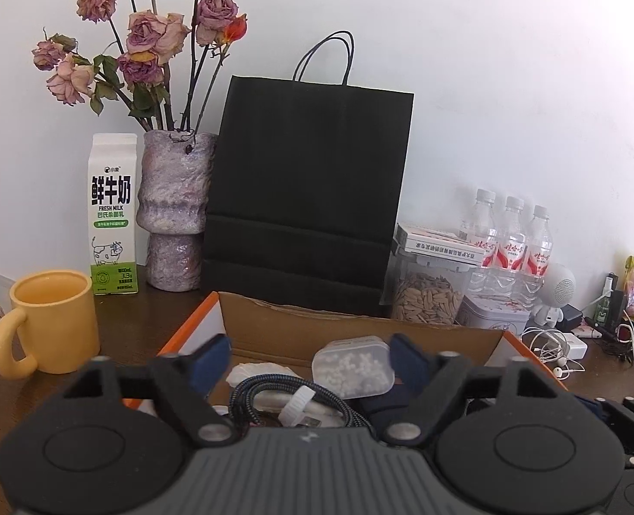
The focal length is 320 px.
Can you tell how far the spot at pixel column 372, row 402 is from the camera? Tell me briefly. Roughly 0.234 metres.
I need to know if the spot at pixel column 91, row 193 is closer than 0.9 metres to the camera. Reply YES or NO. YES
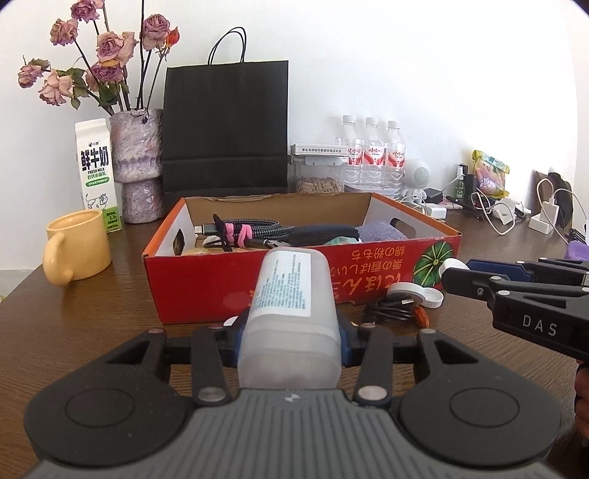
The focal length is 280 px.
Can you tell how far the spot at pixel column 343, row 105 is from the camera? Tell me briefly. Roughly 0.619 metres.
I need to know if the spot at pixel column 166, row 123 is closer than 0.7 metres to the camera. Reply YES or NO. YES
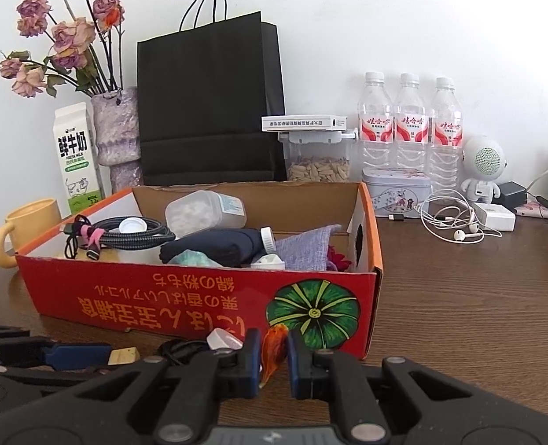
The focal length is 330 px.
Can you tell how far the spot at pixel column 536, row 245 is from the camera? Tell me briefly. Roughly 0.361 metres.
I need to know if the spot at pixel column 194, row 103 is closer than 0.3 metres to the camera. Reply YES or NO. NO
